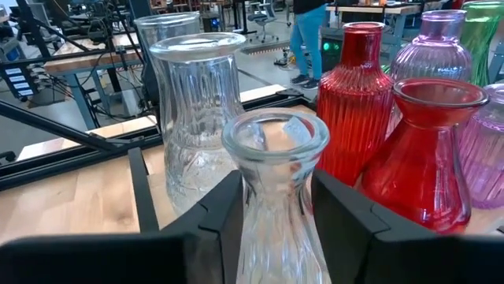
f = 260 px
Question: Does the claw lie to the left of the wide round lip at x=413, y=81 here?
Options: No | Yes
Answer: Yes

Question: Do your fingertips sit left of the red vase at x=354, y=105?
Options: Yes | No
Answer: Yes

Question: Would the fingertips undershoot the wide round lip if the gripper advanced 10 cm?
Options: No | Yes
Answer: No

